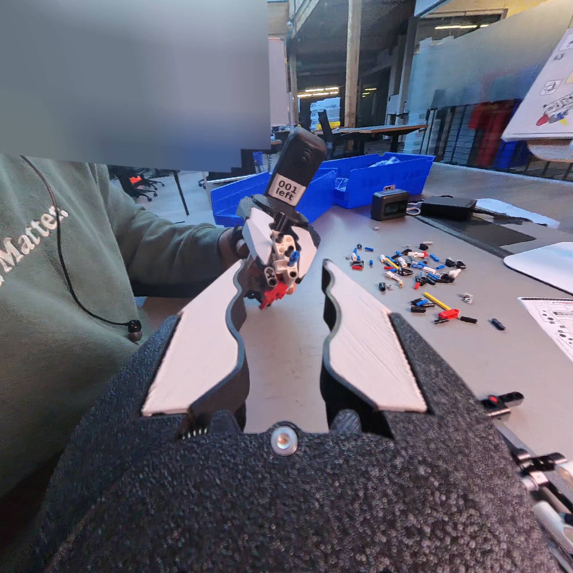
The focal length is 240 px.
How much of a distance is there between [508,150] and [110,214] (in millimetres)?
5390

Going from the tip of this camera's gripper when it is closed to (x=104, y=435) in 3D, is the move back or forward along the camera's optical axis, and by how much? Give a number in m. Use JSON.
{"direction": "back", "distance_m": 0.097}

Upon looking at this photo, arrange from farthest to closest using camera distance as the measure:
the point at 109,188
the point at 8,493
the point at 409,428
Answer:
the point at 109,188 → the point at 8,493 → the point at 409,428

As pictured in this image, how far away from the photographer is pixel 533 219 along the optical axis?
1.09 m

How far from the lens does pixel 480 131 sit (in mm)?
4035

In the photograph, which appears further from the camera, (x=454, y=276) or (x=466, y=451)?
(x=454, y=276)

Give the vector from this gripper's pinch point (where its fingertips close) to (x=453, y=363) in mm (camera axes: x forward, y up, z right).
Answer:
(86, -91, 166)

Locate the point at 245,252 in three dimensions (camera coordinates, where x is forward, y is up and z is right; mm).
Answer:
(284, 40, -48)

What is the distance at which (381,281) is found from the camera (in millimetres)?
368

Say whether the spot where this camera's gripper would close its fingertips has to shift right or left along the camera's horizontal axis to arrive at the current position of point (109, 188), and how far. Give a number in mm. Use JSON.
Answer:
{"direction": "left", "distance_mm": 240}

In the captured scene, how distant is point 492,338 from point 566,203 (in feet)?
11.49

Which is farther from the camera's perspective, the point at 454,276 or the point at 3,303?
the point at 454,276

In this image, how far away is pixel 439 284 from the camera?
0.35 metres

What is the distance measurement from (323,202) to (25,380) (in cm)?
61.3

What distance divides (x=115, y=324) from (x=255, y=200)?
0.663 feet

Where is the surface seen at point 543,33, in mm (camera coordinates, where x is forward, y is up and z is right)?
(2984, 3140, 3188)

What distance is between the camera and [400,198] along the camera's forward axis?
553 millimetres

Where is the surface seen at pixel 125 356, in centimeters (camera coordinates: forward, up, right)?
(24.2, -7.0, -16.2)

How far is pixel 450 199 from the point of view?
58.2cm

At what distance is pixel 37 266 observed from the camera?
0.629 feet

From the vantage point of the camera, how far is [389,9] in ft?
15.56

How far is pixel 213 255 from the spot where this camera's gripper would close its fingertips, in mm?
205

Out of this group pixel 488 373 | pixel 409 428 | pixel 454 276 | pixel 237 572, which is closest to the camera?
pixel 237 572

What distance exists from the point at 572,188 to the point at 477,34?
2863 mm

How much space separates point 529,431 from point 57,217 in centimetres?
43.0

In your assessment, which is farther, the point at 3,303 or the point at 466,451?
the point at 3,303

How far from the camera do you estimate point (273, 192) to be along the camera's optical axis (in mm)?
299
